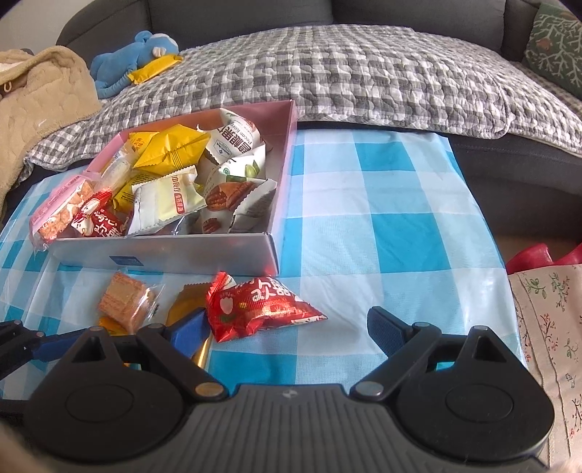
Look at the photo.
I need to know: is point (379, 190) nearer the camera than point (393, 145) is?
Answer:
Yes.
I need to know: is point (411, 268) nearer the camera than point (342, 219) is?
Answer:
Yes.
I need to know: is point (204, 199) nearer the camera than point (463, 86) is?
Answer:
Yes.
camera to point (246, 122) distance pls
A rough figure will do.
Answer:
24 cm.
